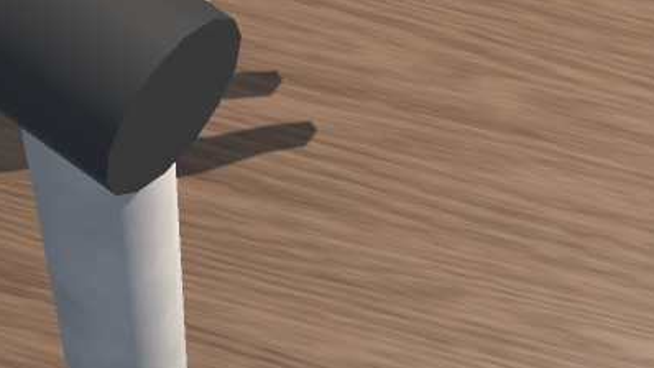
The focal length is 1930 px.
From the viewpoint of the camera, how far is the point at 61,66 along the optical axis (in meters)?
0.671

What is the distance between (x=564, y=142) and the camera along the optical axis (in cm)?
141.7

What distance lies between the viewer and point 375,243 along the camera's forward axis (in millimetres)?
1372

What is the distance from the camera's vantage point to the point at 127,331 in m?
0.859

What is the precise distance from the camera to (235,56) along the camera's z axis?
721 millimetres

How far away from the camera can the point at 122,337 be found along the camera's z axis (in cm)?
86.5

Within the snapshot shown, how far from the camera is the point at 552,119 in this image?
1.426 meters

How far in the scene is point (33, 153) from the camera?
2.437ft
